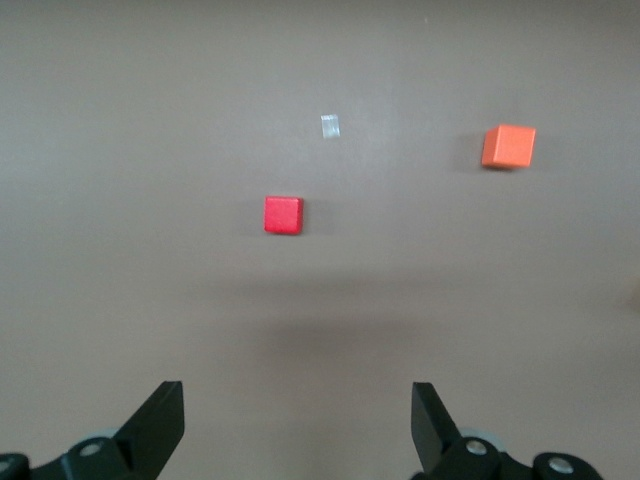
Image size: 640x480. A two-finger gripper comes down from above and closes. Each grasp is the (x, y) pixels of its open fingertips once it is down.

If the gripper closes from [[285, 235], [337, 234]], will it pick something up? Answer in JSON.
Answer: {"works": false, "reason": "finger_hits_object"}

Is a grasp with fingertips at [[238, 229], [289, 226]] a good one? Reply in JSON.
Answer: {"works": false, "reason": "finger_hits_object"}

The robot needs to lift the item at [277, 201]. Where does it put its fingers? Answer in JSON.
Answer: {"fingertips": [[260, 213], [307, 214]]}

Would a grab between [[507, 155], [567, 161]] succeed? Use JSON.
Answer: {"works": false, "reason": "finger_hits_object"}

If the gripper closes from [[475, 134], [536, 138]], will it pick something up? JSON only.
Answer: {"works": true}

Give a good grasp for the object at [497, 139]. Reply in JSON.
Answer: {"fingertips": [[474, 148], [533, 153]]}

